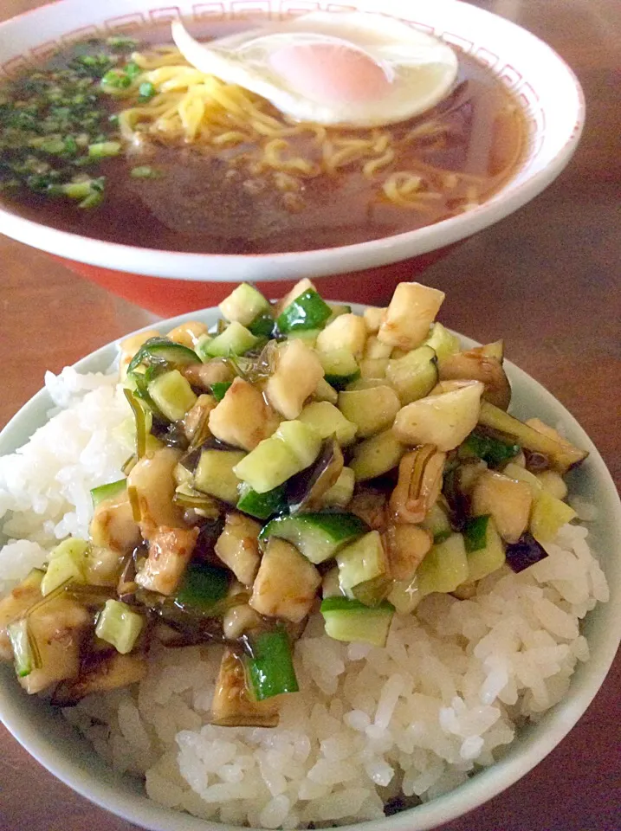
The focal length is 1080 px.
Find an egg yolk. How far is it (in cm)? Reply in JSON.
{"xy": [331, 73], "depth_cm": 35.2}
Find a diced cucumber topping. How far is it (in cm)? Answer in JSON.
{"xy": [316, 532], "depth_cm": 19.7}
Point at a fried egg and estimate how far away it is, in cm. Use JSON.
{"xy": [331, 66], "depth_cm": 35.2}
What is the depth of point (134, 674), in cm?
20.6
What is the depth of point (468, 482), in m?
0.215
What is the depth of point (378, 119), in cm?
35.0
